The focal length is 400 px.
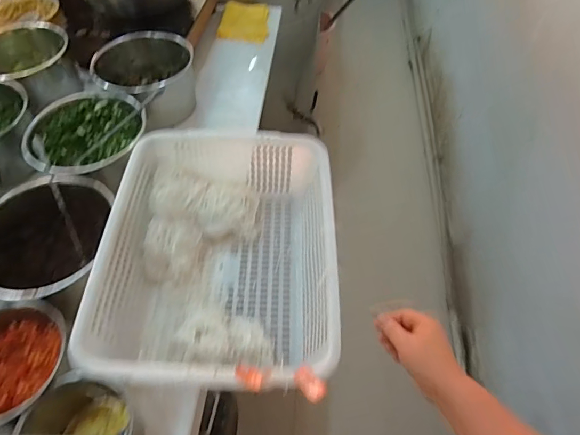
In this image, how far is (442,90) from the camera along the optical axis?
6.642 ft

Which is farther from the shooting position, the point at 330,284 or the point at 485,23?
the point at 485,23

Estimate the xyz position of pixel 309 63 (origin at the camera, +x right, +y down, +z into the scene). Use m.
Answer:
(0.080, -0.623, 1.626)

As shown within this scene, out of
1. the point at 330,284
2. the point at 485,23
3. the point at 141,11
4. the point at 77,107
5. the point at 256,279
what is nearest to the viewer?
the point at 330,284

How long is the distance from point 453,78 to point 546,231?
1.128 metres

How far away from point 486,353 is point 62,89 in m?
1.461

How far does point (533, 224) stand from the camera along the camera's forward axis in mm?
988

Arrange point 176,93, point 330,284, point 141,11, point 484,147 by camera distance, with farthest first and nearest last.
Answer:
point 484,147
point 141,11
point 176,93
point 330,284

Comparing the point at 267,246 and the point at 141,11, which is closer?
the point at 267,246

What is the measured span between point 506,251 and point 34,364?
1099 millimetres

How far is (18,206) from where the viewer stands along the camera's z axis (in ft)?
2.171

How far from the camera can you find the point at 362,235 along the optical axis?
199.3 cm

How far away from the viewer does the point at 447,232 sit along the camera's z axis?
1.681 metres

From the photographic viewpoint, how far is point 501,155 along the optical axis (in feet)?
4.041

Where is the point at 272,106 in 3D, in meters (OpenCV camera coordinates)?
(-0.079, -0.487, 1.762)

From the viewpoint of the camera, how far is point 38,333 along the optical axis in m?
0.577

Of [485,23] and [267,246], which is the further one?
[485,23]

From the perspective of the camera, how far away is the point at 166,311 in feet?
2.148

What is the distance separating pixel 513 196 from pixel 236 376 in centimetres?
95.7

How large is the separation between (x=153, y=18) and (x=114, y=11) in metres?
0.099

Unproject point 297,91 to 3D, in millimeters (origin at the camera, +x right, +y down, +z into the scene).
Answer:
(33, -539, 1723)

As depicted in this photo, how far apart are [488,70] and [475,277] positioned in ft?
2.506

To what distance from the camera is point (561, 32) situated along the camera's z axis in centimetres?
101.2
